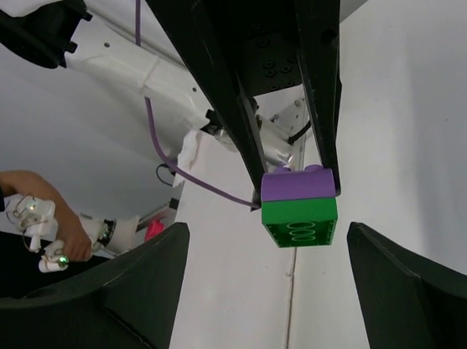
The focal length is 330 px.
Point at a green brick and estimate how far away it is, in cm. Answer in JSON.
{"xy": [304, 222], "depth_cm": 13.7}
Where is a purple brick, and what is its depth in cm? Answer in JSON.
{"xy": [283, 184], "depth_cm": 14.4}
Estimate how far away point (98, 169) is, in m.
1.399
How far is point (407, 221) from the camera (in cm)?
35.5
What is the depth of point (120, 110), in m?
1.153
